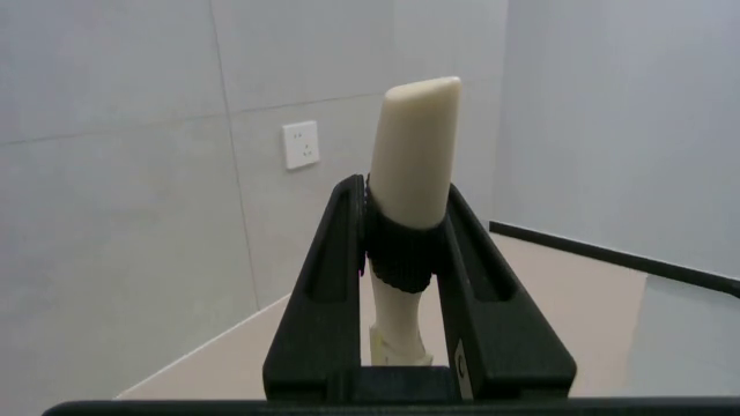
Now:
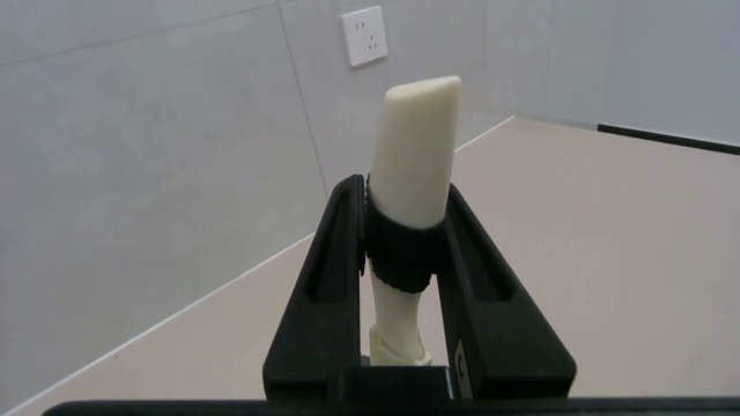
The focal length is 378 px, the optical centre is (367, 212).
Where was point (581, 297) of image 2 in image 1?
hidden
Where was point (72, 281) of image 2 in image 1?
out of view
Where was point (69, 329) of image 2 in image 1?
out of view
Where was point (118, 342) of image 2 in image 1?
out of view
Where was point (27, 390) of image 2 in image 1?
out of view
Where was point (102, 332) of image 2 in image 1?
out of view
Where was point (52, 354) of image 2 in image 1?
out of view
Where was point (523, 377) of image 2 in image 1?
on the gripper
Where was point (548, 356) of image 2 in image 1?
on the gripper
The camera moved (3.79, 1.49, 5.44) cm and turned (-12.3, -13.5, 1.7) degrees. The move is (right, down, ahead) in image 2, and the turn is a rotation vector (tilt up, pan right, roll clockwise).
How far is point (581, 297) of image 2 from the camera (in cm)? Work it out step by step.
Match in image 1: hidden, so can't triangulate
Estimated depth ≈ 50.3 cm
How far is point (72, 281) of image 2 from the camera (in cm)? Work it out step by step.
Match in image 1: out of view, so can't triangulate
Estimated depth ≈ 45.9 cm
